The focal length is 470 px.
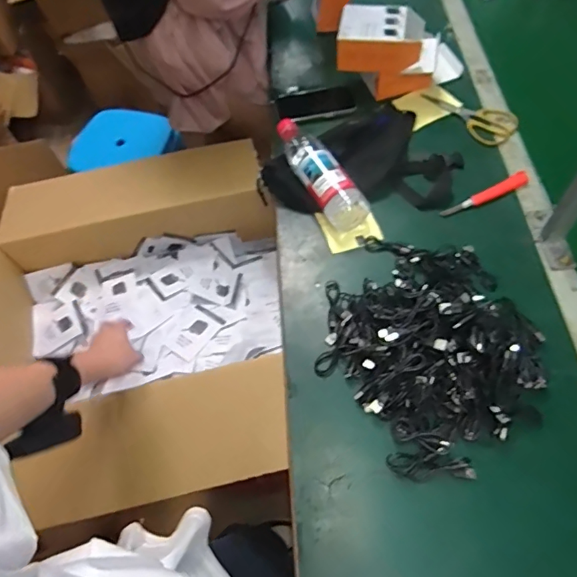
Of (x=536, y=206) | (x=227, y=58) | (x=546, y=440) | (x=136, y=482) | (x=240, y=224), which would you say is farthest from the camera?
(x=240, y=224)

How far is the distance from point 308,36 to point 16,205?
2.311 feet

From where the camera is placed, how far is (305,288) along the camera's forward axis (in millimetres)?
717

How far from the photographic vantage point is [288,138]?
31.72 inches

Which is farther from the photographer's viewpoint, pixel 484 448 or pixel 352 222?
pixel 352 222

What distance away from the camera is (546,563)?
0.529 metres

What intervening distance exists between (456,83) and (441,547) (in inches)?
31.39

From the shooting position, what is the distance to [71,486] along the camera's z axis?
643 mm

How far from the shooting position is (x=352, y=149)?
81.5cm

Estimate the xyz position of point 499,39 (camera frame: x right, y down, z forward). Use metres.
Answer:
(0.506, -0.597, 1.140)

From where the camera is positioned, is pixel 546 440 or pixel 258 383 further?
pixel 258 383

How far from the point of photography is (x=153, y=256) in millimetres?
982

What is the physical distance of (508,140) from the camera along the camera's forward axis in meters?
0.829

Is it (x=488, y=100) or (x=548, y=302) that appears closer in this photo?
(x=548, y=302)

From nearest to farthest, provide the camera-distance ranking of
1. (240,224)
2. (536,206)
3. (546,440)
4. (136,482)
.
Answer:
(546,440)
(136,482)
(536,206)
(240,224)

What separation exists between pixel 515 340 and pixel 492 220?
21.2 centimetres

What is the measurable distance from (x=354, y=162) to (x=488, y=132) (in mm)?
256

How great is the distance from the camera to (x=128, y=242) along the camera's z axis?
949 millimetres

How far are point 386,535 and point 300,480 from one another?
11.8 cm

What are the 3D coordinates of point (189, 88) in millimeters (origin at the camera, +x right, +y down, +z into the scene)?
(-201, -407, 965)

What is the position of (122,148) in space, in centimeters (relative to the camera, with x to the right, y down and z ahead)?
(-47.9, -40.6, 137.6)

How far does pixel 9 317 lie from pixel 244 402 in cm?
53.7

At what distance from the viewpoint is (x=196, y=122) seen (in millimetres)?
1053
